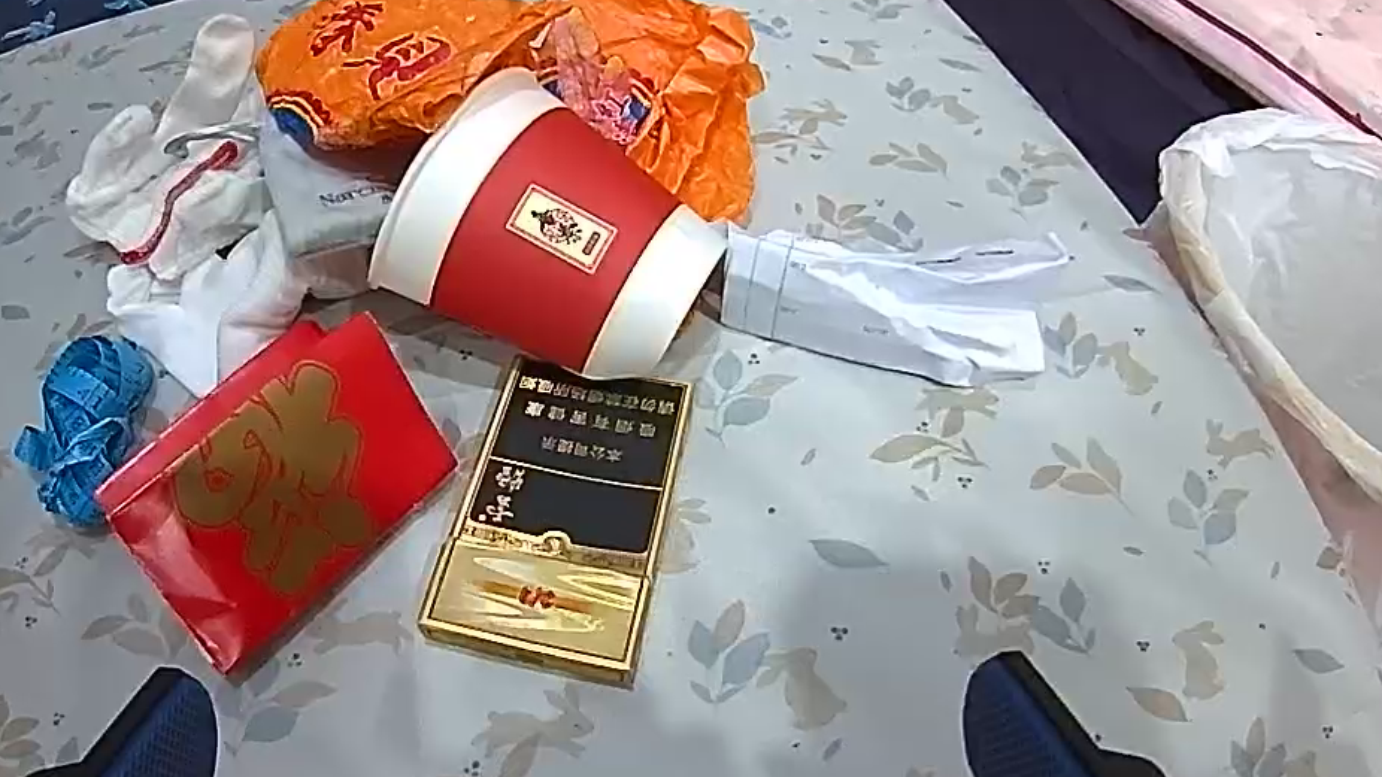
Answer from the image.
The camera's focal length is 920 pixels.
How wide must the gripper open to fit around the red cup at 524,225 (mm)? Answer in JSON.
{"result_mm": 87}
width check, the black-gold box at 549,557 vs 100 mm: is it wider
Answer in JSON.
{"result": false}
Could you estimate how far the black-gold box at 549,557 is from the camera (mm)? Answer in JSON.
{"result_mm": 238}
Compute the depth of the red packet at 293,469 in camera coordinates. Measure in mm. Answer in JSON.
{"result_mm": 233}
